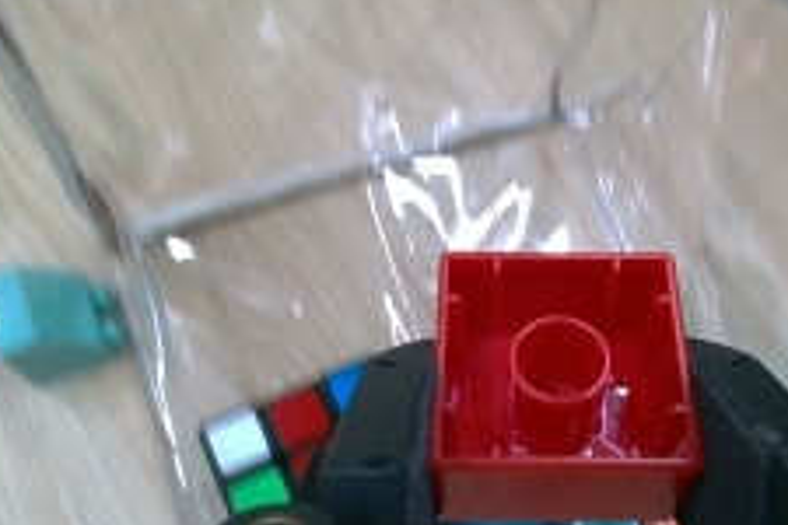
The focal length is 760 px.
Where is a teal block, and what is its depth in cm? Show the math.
Position in the image: (47, 309)
Edge pixels: (43, 271), (65, 377)
Span in pixels = sqrt((65 - 43)^2 + (377 - 271)^2) = 108 px
Real span: about 3.8 cm
Distance from the camera = focal length * real span / span in pixels = 760 * 3.8 / 108 = 26.7 cm
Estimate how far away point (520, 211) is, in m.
0.33
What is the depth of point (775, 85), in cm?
37.2
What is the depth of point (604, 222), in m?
0.33
